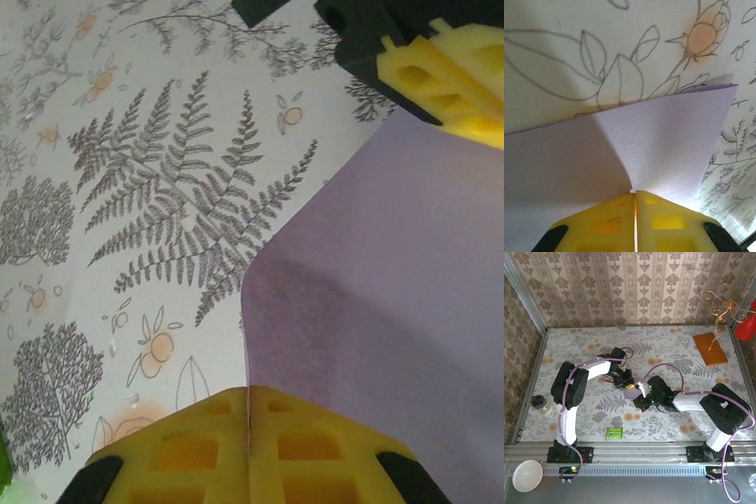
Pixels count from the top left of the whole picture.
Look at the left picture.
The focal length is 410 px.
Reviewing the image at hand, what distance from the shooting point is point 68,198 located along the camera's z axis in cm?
20.7

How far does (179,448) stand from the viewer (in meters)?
0.071

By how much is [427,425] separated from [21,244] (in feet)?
0.675

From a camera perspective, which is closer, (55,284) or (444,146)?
(444,146)

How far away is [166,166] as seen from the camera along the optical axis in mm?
180

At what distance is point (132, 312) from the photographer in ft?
0.540

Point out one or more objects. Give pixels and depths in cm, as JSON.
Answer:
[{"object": "paper", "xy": [429, 273], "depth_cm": 11.8}]

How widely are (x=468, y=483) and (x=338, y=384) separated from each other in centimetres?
3.9

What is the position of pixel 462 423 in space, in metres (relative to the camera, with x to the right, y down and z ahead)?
(0.053, 0.043, 0.104)

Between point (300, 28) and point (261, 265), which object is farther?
point (300, 28)

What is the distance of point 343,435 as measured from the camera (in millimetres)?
69

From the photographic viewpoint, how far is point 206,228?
0.523ft

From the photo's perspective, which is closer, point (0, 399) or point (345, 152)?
point (345, 152)

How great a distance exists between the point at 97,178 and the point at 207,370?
0.115 m

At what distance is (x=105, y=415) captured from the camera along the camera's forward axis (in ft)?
0.510

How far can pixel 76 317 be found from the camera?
178 millimetres

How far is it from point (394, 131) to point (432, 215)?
3.3 centimetres

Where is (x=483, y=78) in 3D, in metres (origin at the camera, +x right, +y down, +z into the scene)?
(0.046, -0.034, 0.081)
